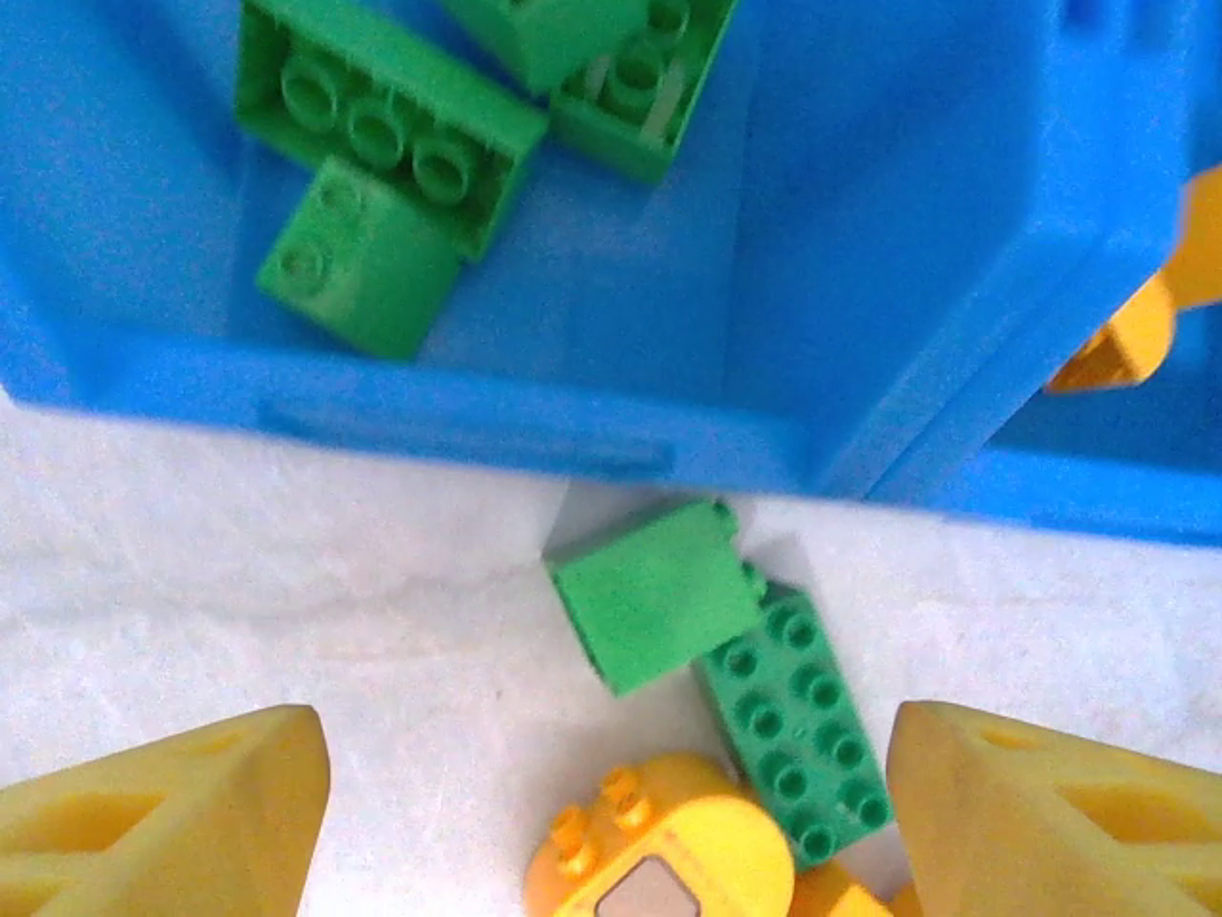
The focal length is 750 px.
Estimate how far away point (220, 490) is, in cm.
17.9
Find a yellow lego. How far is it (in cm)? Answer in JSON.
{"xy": [673, 841], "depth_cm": 16.3}
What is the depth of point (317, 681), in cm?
18.1
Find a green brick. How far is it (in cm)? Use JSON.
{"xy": [663, 591], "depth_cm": 16.5}
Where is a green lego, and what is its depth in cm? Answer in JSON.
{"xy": [333, 81], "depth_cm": 15.6}
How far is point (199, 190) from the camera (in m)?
0.161
